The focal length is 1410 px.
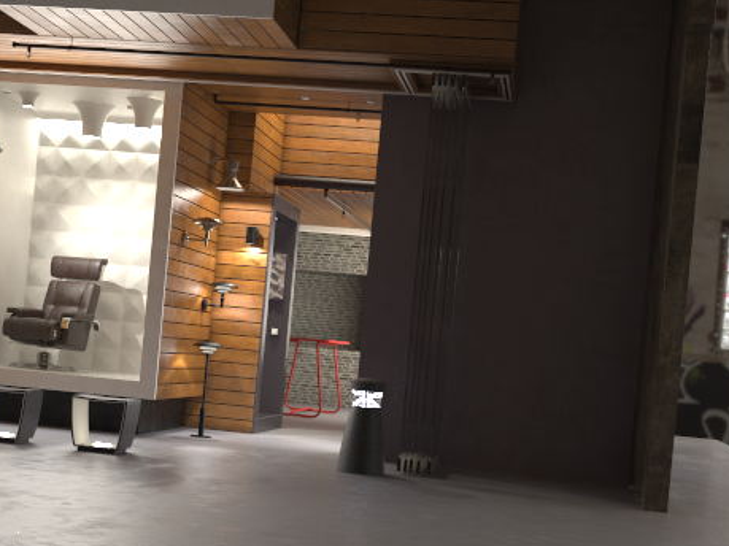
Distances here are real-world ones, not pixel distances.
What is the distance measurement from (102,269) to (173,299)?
1367 mm

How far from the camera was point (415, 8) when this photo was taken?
10.4 metres

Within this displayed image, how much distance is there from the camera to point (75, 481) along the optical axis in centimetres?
796

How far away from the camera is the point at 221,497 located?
7838 millimetres

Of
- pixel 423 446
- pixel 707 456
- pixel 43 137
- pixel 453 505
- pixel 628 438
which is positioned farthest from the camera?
pixel 707 456

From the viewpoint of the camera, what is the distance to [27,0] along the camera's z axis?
32.1 ft

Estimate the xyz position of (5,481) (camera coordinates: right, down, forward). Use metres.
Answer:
(-1.98, 1.15, 7.64)

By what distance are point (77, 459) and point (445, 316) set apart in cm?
301

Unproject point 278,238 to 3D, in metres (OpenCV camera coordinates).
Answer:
(-0.90, -0.35, 14.76)

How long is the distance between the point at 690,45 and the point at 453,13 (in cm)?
176

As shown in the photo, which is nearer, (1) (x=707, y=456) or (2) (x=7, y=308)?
(2) (x=7, y=308)

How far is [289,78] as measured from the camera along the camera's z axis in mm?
11595

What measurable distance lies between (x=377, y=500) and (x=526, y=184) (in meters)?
3.99

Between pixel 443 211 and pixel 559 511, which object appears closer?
pixel 559 511

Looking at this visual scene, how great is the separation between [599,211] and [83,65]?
4443mm

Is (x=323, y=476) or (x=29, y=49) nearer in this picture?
(x=323, y=476)

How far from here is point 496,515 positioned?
8247 mm

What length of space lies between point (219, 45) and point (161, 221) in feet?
6.21

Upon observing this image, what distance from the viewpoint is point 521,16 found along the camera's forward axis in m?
10.8

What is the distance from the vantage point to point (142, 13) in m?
9.77

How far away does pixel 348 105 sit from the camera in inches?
500

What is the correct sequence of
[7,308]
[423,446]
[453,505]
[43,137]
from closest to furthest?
1. [453,505]
2. [423,446]
3. [7,308]
4. [43,137]

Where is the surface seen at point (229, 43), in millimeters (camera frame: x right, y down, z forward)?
(-999, -1687, 10474)
